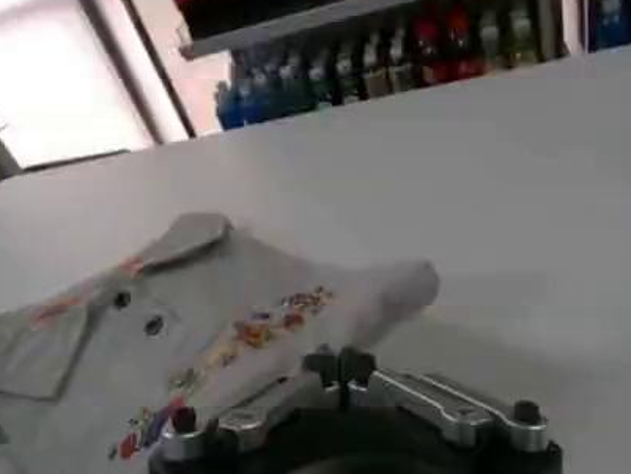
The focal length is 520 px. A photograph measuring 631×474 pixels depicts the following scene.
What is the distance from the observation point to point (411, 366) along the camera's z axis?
0.933 feet

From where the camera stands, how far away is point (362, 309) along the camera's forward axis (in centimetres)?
31.0

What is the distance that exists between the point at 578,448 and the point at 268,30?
49.57 inches

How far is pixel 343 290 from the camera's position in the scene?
0.33m

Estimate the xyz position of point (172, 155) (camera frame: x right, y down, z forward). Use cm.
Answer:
(-17.1, -9.7, 62.9)

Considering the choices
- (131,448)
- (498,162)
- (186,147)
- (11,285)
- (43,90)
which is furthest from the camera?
(43,90)

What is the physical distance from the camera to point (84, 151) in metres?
2.58

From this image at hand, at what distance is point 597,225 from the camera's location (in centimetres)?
32.2

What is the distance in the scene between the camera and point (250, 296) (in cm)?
35.7

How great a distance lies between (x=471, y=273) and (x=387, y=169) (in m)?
0.15

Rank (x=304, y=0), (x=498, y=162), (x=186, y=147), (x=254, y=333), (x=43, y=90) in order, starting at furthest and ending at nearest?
1. (x=43, y=90)
2. (x=304, y=0)
3. (x=186, y=147)
4. (x=498, y=162)
5. (x=254, y=333)

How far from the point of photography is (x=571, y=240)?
1.049 ft

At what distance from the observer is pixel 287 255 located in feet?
1.29

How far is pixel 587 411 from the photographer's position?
0.23 metres

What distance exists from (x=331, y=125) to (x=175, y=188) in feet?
0.58

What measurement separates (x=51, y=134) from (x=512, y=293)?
2.70 metres

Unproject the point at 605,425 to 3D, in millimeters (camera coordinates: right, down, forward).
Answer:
(130, 84, 226)

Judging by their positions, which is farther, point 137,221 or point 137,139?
point 137,139

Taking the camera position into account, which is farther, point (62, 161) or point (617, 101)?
point (62, 161)

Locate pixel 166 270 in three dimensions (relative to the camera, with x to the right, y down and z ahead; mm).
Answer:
(-114, 25, 398)

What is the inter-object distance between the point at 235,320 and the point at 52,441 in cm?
12.5

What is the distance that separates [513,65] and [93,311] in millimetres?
1162
